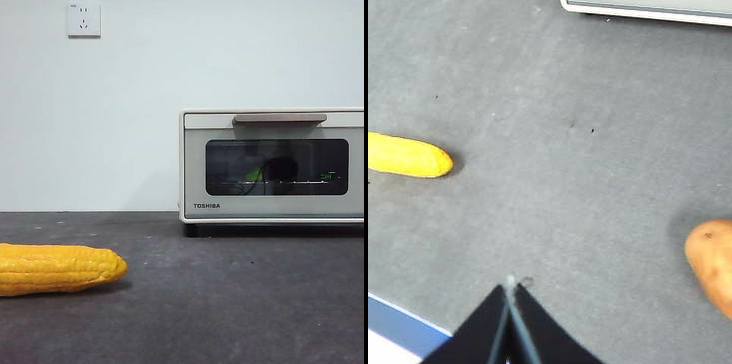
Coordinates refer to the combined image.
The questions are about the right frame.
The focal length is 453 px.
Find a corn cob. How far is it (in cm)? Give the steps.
Position in the image: (401, 156)
Edges: (398, 174), (406, 138)
Size in the image = sqrt((406 - 398)**2 + (174 - 138)**2) = 37 px
Actual size ~ 4.3 cm
Distance = focal length * actual size / size in the image = 453 * 4.3 / 37 = 52.6 cm
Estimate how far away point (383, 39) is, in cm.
66.4
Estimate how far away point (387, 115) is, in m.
0.600
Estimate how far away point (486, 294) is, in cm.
45.4
